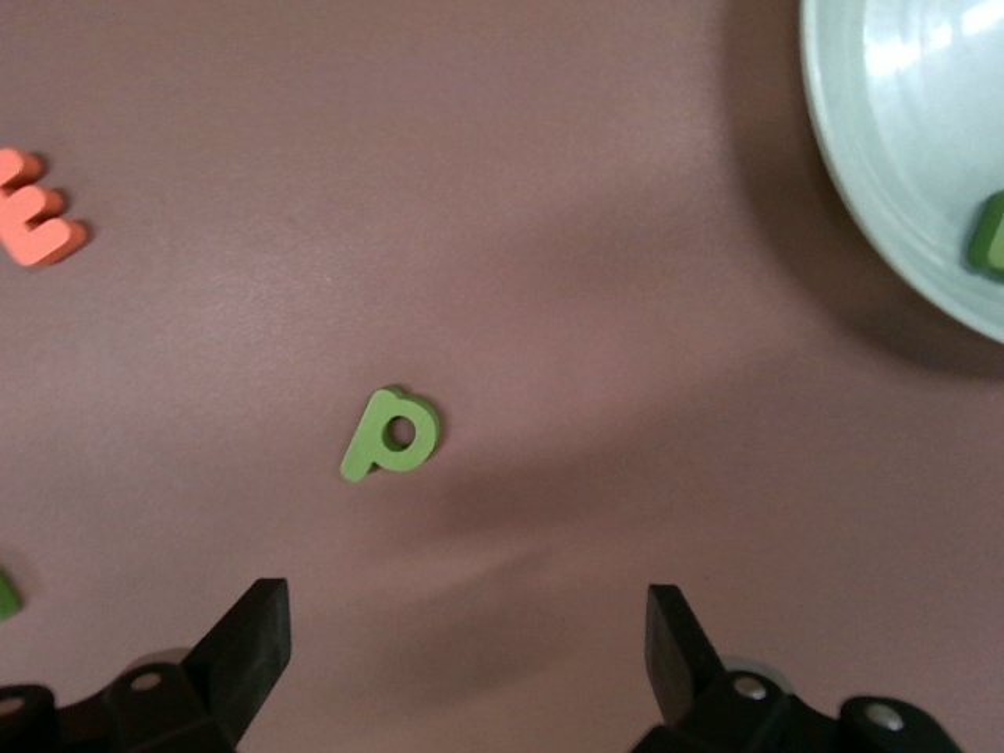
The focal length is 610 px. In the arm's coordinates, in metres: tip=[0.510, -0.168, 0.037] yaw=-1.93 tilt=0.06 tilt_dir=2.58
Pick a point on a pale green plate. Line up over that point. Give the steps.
Pale green plate: pixel (904, 74)
Going straight down, the gripper lands at: (478, 547)
Error right in the image ~ 0.128 m
Error up in the image ~ 0.146 m
Image right, in the arm's axes = (cos(yaw), sin(yaw)) = (cos(-1.93), sin(-1.93)) = (-0.352, -0.936)
Image up, in the arm's axes = (-sin(yaw), cos(yaw)) = (0.936, -0.352)
Move = error right * image right + error up * image up = 0.128 * (-0.352, -0.936) + 0.146 * (0.936, -0.352) = (0.092, -0.171) m
Target = tip + move = (0.510, -0.168) + (0.092, -0.171) = (0.602, -0.339) m
Length of the move = sqrt(0.092**2 + (-0.171)**2) = 0.194 m
Lined up to begin with (within 0.02 m)? 0.194 >= 0.02, so no
